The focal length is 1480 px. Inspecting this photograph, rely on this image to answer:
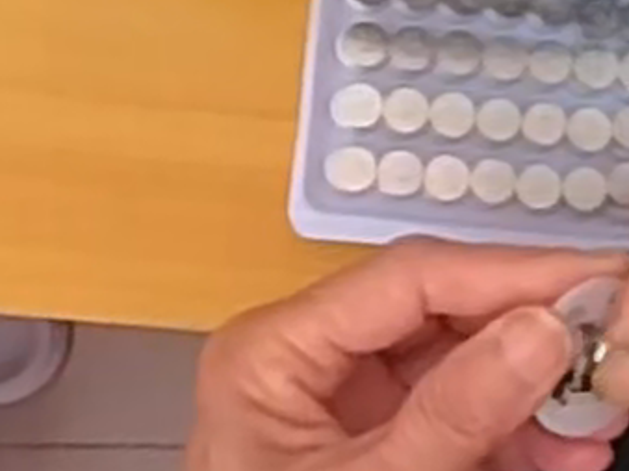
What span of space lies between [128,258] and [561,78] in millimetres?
121

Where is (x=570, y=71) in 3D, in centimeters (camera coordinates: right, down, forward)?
(6.3, -4.1, 36.1)

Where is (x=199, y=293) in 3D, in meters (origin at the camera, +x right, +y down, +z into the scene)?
(-0.029, 0.015, 0.390)

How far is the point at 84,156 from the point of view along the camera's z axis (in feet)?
1.293

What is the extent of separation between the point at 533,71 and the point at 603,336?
0.300ft

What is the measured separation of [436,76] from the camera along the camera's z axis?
1.204ft

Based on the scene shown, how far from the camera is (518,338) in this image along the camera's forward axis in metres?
0.279

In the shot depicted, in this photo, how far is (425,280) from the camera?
11.45 inches

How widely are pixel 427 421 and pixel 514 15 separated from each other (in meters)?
0.127

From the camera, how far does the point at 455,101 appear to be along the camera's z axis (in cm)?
36.0

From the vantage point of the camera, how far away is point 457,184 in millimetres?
359

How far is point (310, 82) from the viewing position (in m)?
0.363

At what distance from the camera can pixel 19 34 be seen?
395mm

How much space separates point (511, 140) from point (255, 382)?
104 millimetres

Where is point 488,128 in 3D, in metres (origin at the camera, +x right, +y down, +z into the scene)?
(0.043, -0.026, 0.360)

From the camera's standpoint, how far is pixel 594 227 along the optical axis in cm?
36.1
